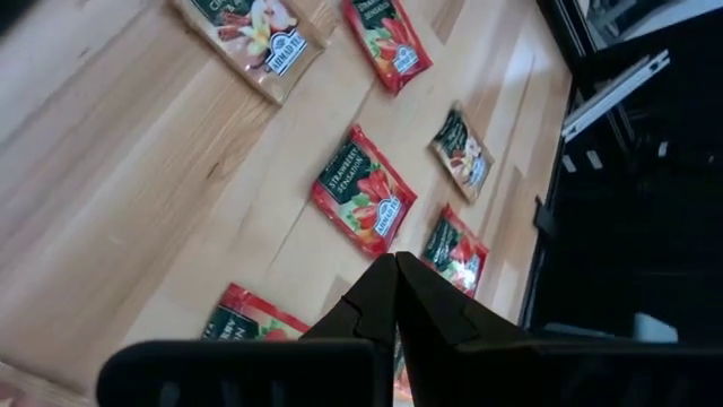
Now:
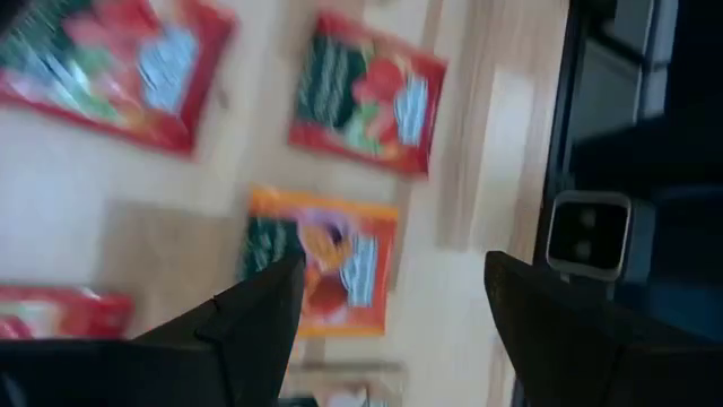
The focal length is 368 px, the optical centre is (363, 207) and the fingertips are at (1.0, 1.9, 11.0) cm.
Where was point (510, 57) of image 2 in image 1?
[510, 256]
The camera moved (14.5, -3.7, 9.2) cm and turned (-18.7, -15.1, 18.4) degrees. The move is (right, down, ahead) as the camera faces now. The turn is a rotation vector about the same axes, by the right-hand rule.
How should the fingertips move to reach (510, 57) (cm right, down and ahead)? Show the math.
Same point in image 1: (510, 256)
Lens distortion: small
With the camera's turn undone = (510, 256) rotated by (18.7, 15.1, -18.4) degrees = (635, 57)
Shift in x = 635 - 510 = 125 px
Pixels from centre = 635 - 363 = 272 px
Depth = (focal length * move right - pixels from centre * move ahead) / shift = (368 * 14.5 - 272 * 9.2) / 125 = (5336 - 2502.4) / 125 = 2833.6 / 125 = 22.7 cm
Right of the camera = (x - centre x) * depth / focal length = (510 - 363) * 22.7 / 368 = 9.1 cm
Down from the camera = (y - centre y) * depth / focal length = (57 - 207) * 22.7 / 368 = -9.3 cm
From the fingertips = (right, down, depth) - fingertips = (9.1, -9.3, 22.7) - (1.0, 1.9, 11.0) = (8.1, -11.2, 11.7) cm
If I closed now, would that point be between the fingertips? no
